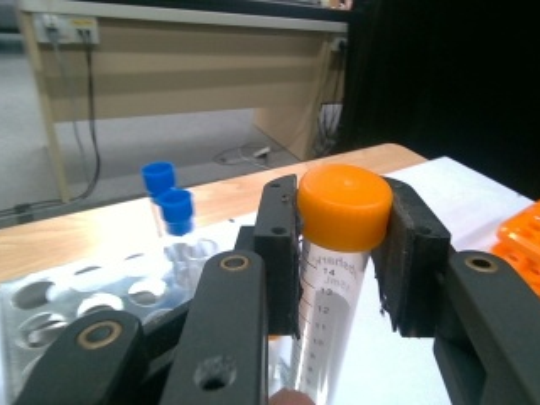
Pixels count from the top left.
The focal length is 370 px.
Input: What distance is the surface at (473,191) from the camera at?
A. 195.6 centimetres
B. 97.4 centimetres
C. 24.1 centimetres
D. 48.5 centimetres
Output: D
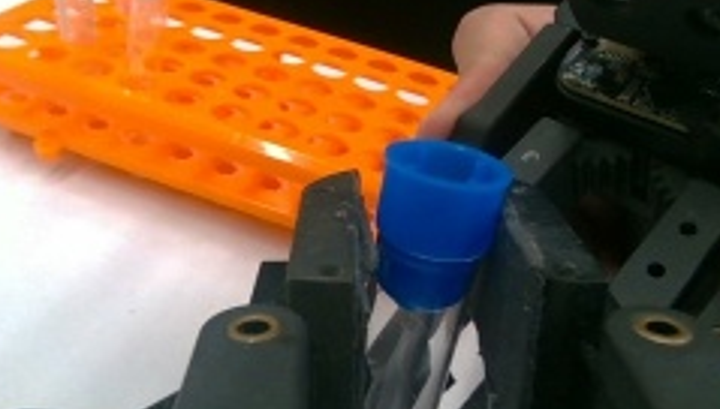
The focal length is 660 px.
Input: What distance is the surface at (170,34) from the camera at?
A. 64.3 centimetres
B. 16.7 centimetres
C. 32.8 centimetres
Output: C
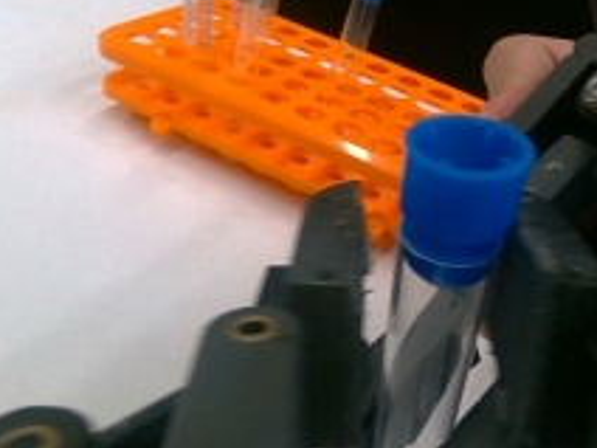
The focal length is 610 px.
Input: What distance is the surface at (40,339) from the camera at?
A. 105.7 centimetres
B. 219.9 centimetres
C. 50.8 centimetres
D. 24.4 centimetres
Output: D
